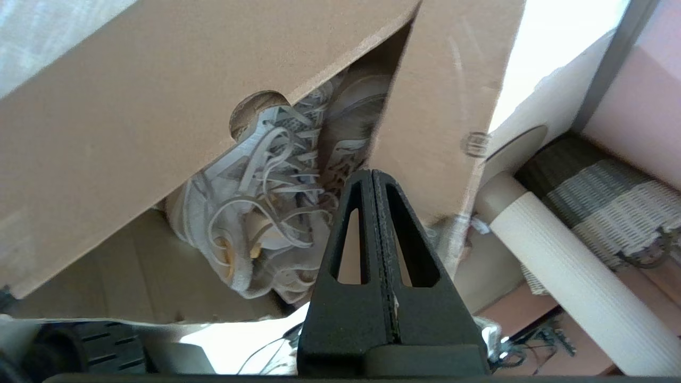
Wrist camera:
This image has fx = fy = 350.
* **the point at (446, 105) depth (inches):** 5.4
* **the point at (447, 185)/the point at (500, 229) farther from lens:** point at (500, 229)
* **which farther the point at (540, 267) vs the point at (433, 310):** point at (540, 267)
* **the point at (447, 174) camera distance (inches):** 5.3
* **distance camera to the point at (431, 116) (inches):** 5.4
